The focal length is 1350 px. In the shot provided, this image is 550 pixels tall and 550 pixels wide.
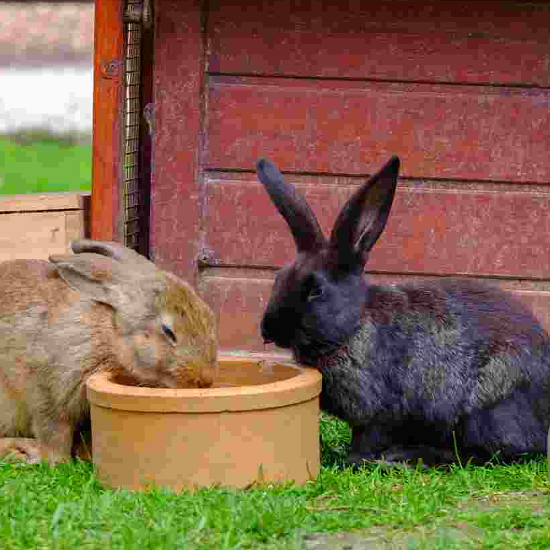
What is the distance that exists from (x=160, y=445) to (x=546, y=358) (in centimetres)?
148

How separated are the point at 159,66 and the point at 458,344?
5.88 ft

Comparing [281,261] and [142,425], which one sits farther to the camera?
[281,261]

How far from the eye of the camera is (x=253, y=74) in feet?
18.4

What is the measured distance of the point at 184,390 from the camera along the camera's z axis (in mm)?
4271

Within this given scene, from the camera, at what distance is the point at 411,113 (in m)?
5.54

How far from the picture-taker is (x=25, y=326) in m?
4.74

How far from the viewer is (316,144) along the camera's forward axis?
5.59 metres

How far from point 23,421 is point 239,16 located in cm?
189

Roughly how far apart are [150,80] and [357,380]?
1.84m

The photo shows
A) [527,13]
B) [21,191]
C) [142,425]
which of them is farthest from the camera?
[21,191]

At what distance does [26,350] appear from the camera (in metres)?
4.72

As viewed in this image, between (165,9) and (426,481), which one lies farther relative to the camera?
(165,9)

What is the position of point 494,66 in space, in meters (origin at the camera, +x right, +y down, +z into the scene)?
(0.89, -0.85, 5.50)

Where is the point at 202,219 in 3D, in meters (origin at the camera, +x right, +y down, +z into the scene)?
(-0.30, -0.23, 5.64)

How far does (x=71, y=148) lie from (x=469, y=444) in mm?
10262

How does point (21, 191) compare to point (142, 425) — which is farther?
point (21, 191)

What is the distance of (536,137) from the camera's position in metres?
5.52

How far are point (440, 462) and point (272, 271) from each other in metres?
1.26

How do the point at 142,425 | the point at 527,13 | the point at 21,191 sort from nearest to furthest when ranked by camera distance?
1. the point at 142,425
2. the point at 527,13
3. the point at 21,191

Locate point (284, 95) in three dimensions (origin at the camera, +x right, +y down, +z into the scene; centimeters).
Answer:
(4, -74, 560)

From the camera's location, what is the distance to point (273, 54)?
18.3ft

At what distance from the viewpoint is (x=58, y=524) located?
12.7ft
